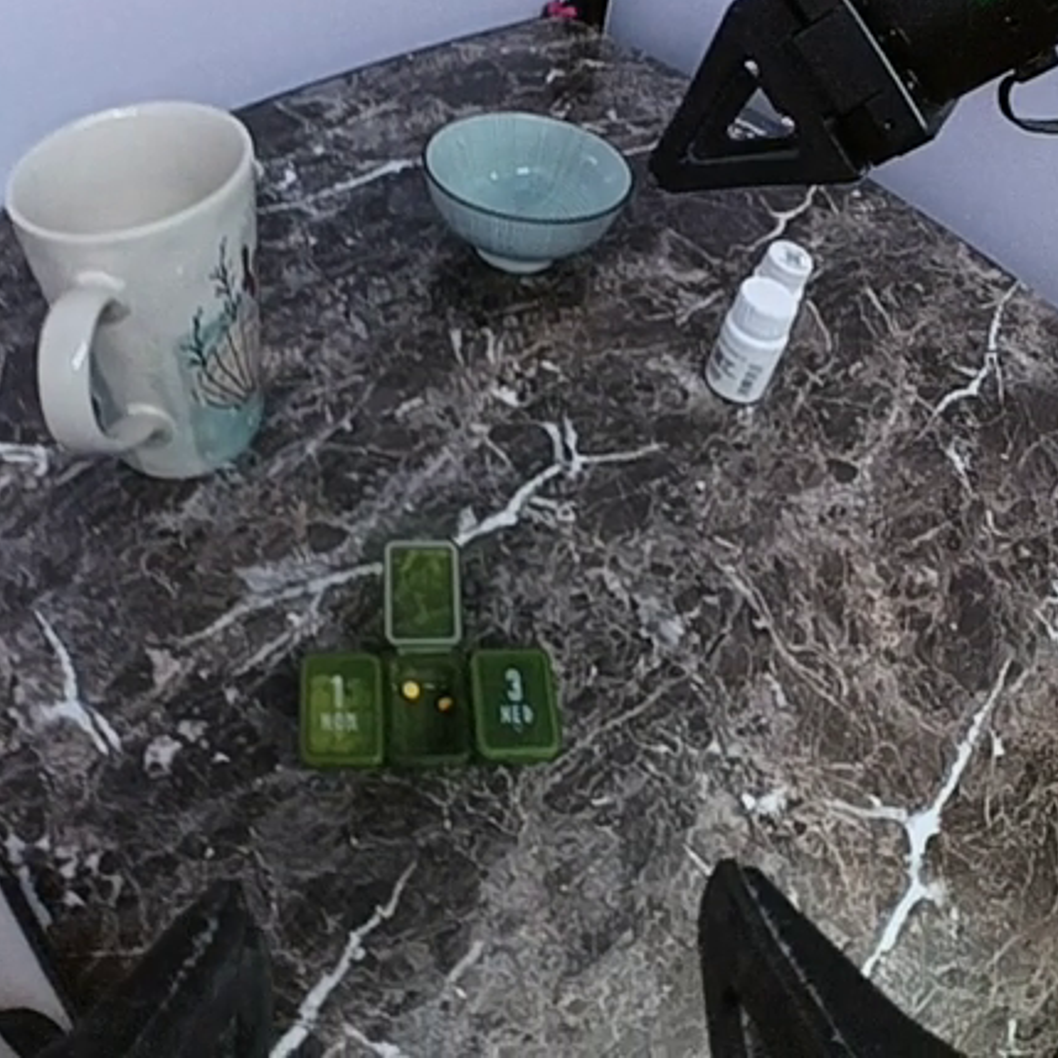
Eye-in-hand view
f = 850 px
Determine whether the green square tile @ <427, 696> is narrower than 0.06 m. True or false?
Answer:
True.
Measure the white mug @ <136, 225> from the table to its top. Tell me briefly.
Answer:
I'd say 0.137 m.
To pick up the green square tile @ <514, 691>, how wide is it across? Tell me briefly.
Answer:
It measures about 0.029 m.
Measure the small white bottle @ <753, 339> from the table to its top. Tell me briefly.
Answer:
Its top is 0.059 m up.
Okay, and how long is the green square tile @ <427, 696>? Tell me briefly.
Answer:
Roughly 0.038 m.
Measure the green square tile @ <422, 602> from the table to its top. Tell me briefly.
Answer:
It's 0.029 m tall.
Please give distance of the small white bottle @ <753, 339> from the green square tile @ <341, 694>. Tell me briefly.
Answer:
0.247 m
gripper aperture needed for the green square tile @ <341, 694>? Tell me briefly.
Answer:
That'd be about 0.027 m.
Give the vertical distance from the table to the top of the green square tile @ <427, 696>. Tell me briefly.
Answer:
Its top is 0.021 m up.
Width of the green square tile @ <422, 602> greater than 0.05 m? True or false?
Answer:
False.
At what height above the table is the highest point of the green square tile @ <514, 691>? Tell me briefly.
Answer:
It reaches 0.026 m.
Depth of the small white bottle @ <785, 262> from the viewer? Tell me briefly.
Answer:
The depth is 0.391 m.
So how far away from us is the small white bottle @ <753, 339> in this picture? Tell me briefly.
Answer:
0.381 m or so.
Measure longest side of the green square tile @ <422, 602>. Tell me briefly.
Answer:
It measures roughly 0.041 m.
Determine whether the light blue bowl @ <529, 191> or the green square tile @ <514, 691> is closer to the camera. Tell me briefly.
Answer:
That's the green square tile.
